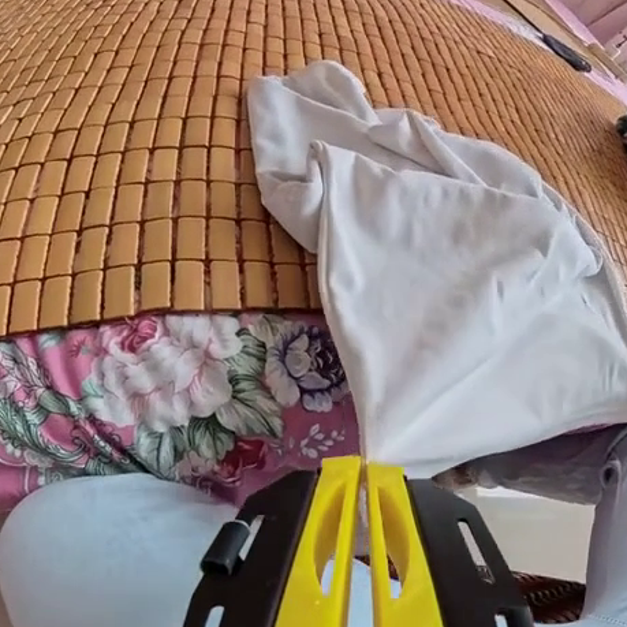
farther object (the surface at (183, 287) | the surface at (64, 496)): surface at (183, 287)
farther from camera (the surface at (603, 204) vs the surface at (293, 336)): surface at (603, 204)
nearest pick (the surface at (564, 145), the surface at (305, 287)): surface at (305, 287)
